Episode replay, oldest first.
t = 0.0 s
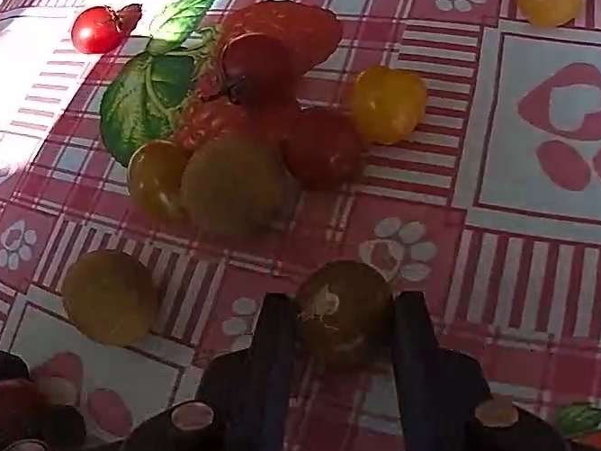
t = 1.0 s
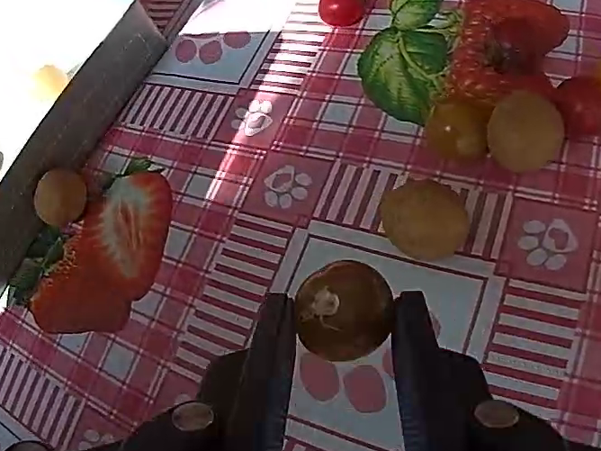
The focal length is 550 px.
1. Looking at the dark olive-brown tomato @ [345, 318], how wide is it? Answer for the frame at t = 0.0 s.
2.0 cm
